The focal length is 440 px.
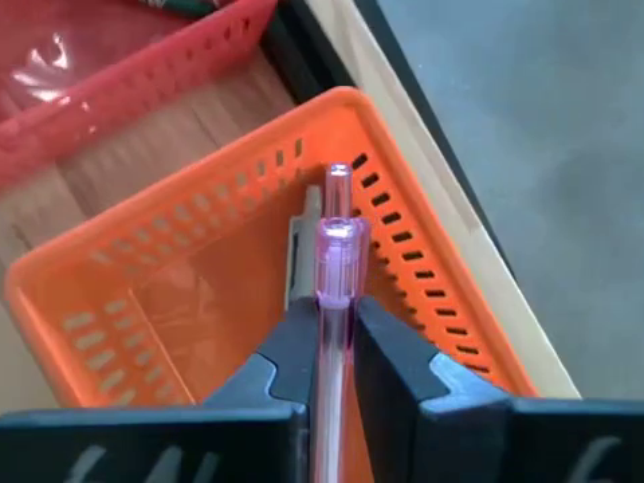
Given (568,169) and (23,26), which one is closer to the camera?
(23,26)

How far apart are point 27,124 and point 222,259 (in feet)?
0.261

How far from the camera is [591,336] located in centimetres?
106.8

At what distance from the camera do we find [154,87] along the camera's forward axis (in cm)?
14.6

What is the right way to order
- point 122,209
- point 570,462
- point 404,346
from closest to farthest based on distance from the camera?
point 570,462
point 404,346
point 122,209

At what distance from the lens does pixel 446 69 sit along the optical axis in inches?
41.07

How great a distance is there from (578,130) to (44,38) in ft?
3.917

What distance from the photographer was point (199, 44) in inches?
5.22

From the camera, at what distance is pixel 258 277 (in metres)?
0.172

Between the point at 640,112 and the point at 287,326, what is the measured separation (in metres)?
1.346

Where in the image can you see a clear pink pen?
(337, 255)

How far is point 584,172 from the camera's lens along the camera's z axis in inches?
42.72

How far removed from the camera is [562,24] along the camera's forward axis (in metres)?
1.097

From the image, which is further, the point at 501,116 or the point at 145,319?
the point at 501,116

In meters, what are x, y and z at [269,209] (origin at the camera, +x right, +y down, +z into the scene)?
(-0.021, -0.012, 0.169)

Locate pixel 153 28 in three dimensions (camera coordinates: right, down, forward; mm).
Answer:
(-67, -84, 167)

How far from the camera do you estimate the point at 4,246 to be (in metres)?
0.159
